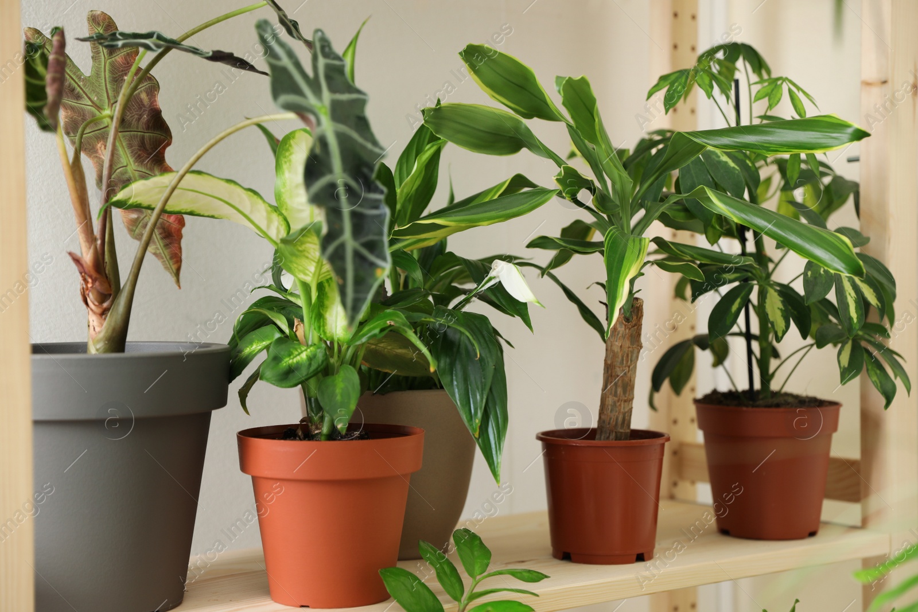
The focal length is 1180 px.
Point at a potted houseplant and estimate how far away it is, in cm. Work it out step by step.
Position in the image: (622, 221)
Opposite edges: (586, 78), (619, 562)
Size in the image = √((619 - 586)² + (562 - 78)²) = 485 px
Real size ≈ 46.4 cm
Distance = focal length · real size / size in the image = 1180 · 46.4 / 485 = 112.9 cm
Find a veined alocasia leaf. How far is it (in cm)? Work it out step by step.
Position in the image: (336, 165)
Opposite edges: (264, 19), (369, 300)
Size in the image = √((369 - 264)² + (300 - 19)²) = 300 px
Real size ≈ 20.2 cm
Distance = focal length · real size / size in the image = 1180 · 20.2 / 300 = 79.5 cm
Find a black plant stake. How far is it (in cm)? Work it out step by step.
Position in the image: (745, 252)
Opposite edges: (736, 79), (750, 401)
Size in the image = √((750 - 736)² + (401 - 79)²) = 322 px
Real size ≈ 36.3 cm
Distance = focal length · real size / size in the image = 1180 · 36.3 / 322 = 133.0 cm
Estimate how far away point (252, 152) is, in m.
1.319
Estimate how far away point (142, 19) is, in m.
1.238
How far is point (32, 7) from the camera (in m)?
1.187
